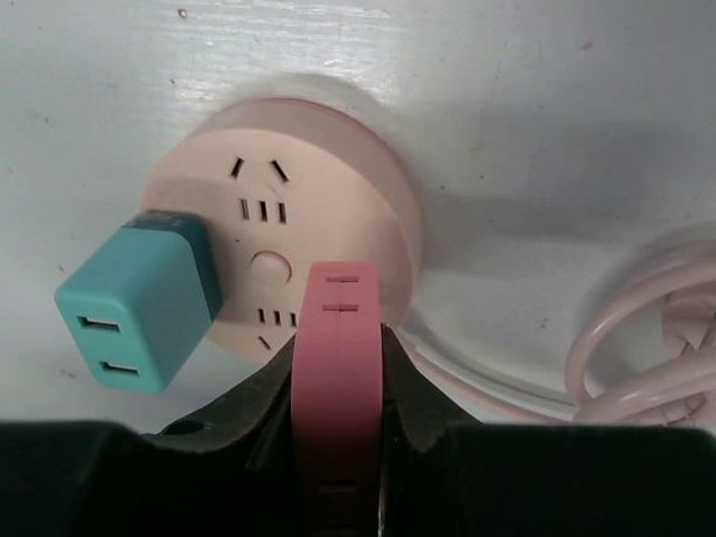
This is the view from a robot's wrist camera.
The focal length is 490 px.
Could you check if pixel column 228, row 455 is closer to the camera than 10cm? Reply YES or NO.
YES.

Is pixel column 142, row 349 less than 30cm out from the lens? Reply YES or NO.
YES.

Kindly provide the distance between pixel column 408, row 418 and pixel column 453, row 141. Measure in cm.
10.6cm.

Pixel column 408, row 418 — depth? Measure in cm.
8.2cm.

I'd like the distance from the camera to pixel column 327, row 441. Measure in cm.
9.3cm.

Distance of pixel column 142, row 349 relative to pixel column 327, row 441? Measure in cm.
7.2cm.

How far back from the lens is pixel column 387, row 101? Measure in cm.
15.7cm.

